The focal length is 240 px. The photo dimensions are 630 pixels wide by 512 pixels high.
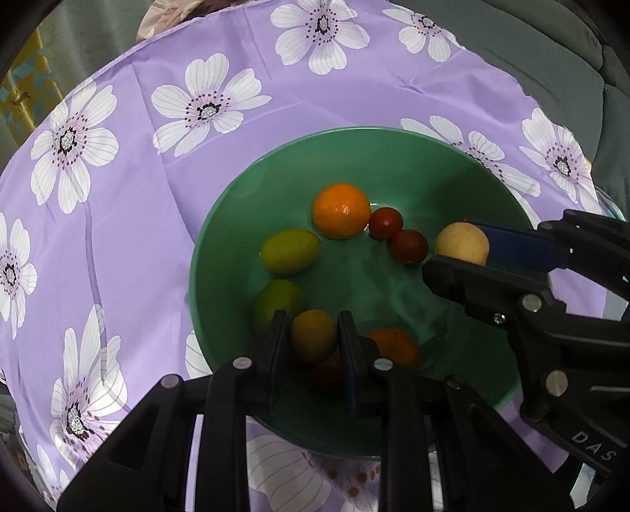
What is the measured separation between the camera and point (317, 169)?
0.180m

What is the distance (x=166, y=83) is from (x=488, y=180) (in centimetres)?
51.7

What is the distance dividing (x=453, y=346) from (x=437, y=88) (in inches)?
19.96

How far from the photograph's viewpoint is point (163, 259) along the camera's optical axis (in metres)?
0.203

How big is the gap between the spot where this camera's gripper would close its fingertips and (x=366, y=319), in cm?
5.4

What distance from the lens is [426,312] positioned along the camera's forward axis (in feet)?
0.539

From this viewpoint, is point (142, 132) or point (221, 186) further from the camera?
point (142, 132)

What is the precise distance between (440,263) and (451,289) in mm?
11

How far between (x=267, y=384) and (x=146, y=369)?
0.142 m

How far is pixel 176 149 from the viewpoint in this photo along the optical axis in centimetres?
31.3

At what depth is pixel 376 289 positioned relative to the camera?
0.179 metres

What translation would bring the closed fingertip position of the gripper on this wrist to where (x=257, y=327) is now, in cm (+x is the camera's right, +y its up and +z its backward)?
(-3.7, -1.0, -1.8)

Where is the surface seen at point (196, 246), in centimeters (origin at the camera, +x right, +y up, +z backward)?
(-6.8, 0.6, -12.4)

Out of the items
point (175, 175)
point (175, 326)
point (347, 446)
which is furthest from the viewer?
point (175, 175)

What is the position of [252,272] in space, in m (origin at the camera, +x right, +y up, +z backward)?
(-0.046, -0.011, -0.171)

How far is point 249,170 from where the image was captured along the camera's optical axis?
15.3 cm

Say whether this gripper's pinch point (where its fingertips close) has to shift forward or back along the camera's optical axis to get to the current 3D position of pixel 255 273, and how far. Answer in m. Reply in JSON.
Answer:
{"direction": "forward", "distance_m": 0.042}

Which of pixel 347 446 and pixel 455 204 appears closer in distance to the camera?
pixel 347 446

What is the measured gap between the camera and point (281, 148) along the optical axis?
159mm

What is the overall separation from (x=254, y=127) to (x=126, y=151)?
25.0cm

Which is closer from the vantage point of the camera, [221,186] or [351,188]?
[351,188]

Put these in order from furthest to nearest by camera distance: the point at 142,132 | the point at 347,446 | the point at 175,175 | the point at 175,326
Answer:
the point at 142,132, the point at 175,175, the point at 175,326, the point at 347,446

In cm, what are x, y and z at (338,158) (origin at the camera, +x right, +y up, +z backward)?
(1.8, 7.7, -17.8)

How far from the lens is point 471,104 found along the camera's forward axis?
0.348 m

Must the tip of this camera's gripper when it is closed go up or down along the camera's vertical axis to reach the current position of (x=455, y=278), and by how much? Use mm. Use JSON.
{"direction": "up", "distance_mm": 27}

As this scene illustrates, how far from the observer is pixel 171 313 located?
154 millimetres

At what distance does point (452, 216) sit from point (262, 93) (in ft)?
1.373
